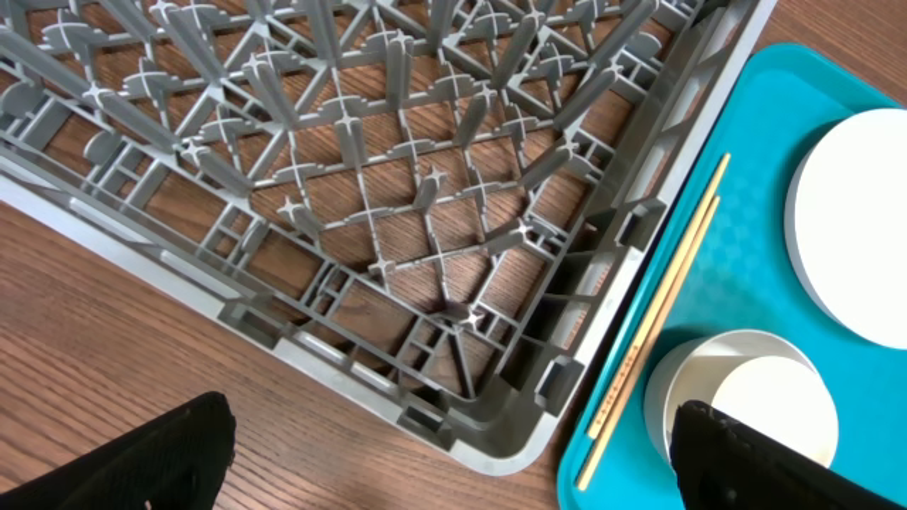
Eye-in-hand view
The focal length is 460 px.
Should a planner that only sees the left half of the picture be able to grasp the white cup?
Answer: No
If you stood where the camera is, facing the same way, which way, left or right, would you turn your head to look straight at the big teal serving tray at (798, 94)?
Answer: Right
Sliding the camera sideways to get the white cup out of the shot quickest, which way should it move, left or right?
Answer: Left
